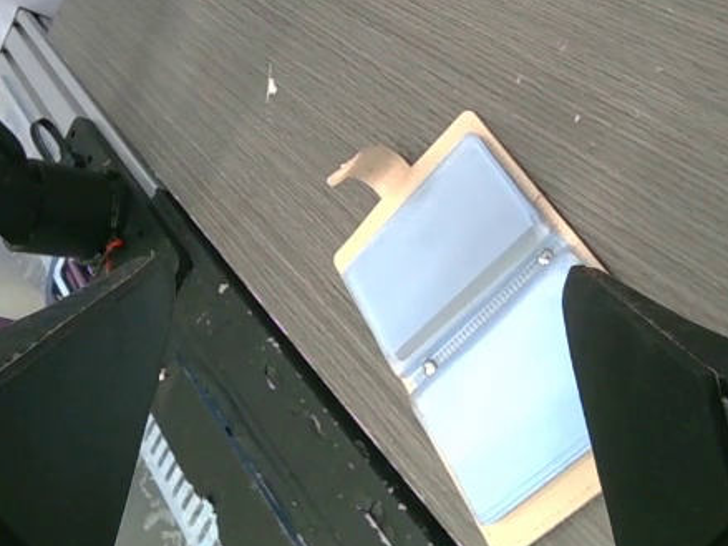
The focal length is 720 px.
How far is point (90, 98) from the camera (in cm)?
57.0
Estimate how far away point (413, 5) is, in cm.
36.1
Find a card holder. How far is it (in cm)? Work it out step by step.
Position in the image: (456, 259)
Edges: (411, 167), (593, 495)
Size in the image = √((593 − 411)² + (495 − 167)²) = 375 px
Physical size ≈ 15.9 cm
Distance from the camera = focal length × physical size ÷ size in the image = 720 × 15.9 ÷ 375 = 30.5 cm
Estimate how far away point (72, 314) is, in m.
0.108
